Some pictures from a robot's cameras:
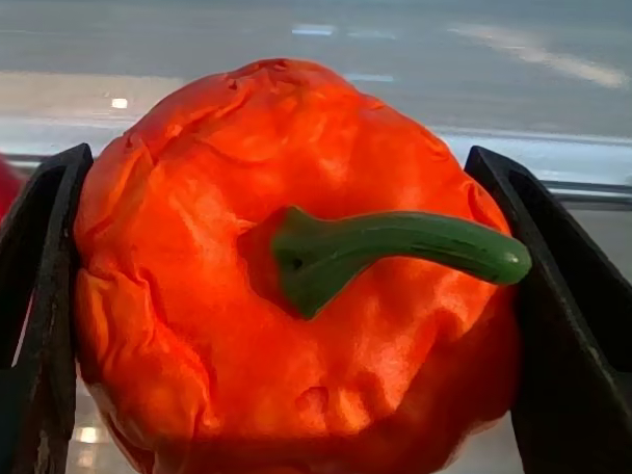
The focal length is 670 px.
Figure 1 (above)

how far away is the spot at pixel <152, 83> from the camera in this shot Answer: About 34.4 centimeters
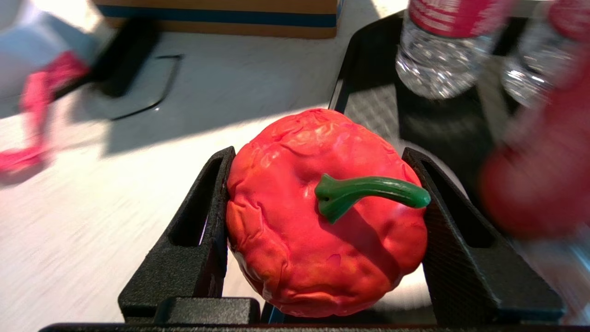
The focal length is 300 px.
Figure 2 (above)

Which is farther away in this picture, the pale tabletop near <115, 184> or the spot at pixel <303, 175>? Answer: The pale tabletop near <115, 184>
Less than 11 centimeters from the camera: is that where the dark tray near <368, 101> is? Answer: No
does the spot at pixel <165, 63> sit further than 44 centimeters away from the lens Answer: No
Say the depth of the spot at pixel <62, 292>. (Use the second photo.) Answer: About 21.6 centimeters
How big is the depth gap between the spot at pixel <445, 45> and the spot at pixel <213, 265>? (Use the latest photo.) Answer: About 13.0 centimeters
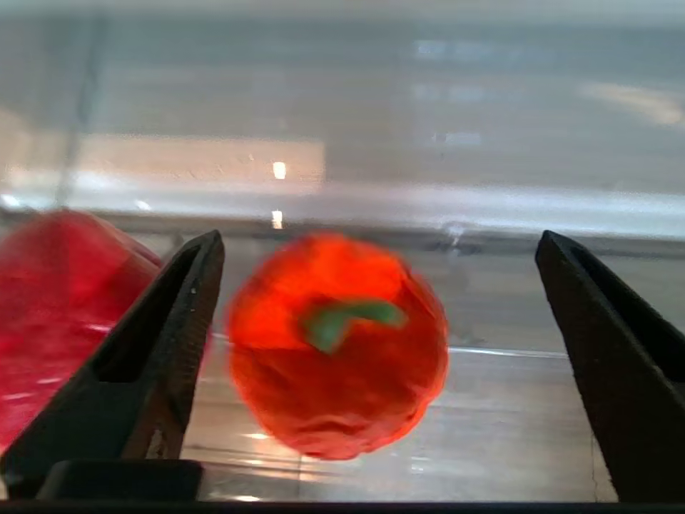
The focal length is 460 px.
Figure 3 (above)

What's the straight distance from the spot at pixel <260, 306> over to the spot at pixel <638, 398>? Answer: About 9.0 centimeters
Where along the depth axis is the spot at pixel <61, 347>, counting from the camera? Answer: About 12.9 centimeters
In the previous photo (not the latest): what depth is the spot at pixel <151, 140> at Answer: About 27.7 centimeters
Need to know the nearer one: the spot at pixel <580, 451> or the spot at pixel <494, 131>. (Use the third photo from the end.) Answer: The spot at pixel <580, 451>
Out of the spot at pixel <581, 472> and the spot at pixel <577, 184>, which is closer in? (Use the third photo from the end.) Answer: The spot at pixel <581, 472>
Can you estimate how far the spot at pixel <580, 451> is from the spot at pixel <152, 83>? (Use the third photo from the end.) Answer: About 30.4 centimeters
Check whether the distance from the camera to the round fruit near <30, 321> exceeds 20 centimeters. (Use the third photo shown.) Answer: No
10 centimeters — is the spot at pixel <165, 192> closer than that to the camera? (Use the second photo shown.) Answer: No
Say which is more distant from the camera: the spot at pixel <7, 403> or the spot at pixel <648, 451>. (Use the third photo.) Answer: The spot at pixel <7, 403>
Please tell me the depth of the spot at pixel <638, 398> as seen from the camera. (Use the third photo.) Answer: About 8.2 centimeters
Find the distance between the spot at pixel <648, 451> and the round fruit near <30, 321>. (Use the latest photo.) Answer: About 15.1 centimeters
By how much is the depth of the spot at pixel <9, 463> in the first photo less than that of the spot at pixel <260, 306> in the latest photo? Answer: 6.3 centimeters
